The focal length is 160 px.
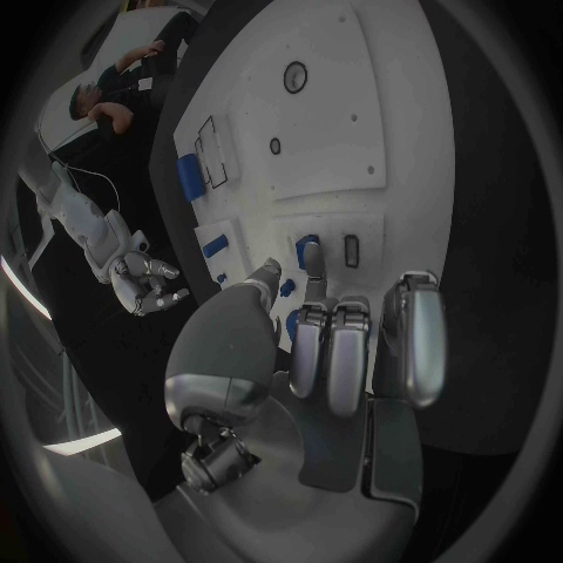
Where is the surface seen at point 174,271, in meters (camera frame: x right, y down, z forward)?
(-0.194, -0.016, 0.241)

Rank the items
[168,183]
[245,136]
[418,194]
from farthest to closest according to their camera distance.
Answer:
[168,183], [245,136], [418,194]

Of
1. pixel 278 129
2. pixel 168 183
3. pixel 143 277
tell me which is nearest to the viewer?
pixel 278 129

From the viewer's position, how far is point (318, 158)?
0.353 ft

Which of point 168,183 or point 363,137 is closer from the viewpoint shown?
point 363,137

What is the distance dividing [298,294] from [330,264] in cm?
7.3

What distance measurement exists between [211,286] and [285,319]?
27.1cm

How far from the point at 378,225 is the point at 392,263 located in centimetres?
3.2

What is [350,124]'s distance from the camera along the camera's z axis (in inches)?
3.24

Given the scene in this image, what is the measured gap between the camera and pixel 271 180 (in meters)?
0.14

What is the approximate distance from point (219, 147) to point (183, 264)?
50.7 cm

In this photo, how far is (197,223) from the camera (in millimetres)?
318

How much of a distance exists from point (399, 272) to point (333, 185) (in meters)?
0.08

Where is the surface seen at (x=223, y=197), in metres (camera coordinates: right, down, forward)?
(-0.090, -0.100, 0.212)

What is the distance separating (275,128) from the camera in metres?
0.11

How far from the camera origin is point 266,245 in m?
0.20

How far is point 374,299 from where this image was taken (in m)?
0.14

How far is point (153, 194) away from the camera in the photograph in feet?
1.55

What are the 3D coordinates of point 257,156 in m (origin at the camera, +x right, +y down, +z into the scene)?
(-0.028, -0.107, 0.147)

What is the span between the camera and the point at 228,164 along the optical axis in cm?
15.8

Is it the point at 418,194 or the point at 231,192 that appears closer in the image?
the point at 418,194

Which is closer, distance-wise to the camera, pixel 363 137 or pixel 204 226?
pixel 363 137
